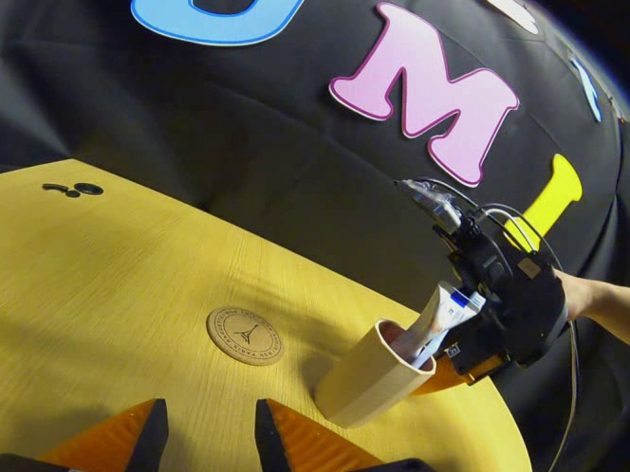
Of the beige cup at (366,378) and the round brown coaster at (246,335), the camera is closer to the beige cup.
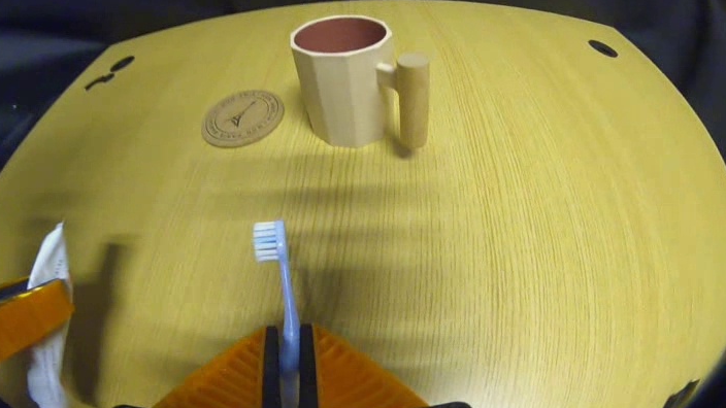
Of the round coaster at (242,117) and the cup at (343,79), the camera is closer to the cup.
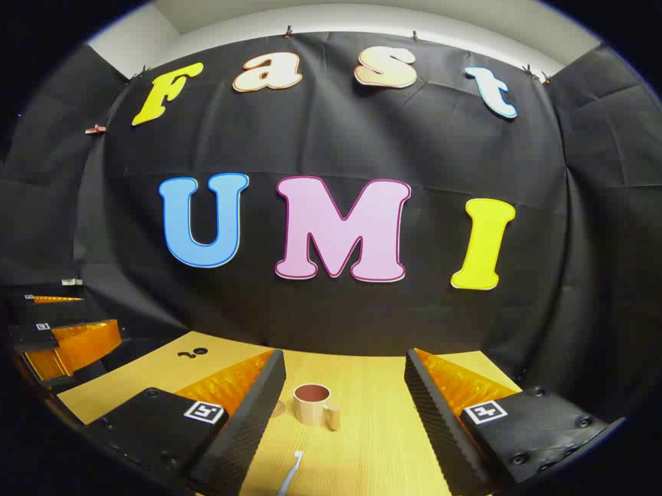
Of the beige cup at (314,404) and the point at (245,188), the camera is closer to the beige cup at (314,404).
